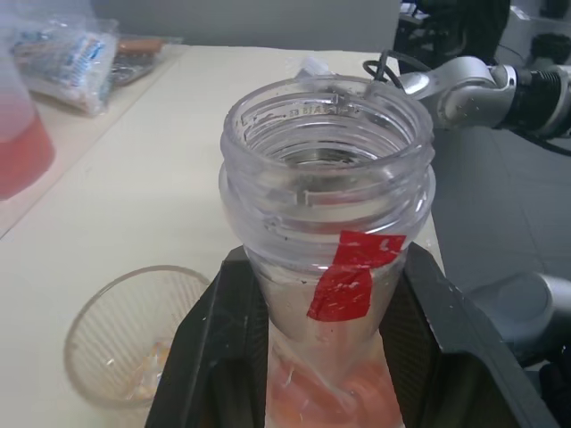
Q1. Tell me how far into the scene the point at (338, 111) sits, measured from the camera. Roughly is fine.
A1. 7 centimeters

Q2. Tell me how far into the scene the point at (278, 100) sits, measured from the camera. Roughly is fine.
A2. 7 centimeters

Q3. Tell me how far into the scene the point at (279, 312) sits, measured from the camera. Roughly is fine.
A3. 7 centimeters

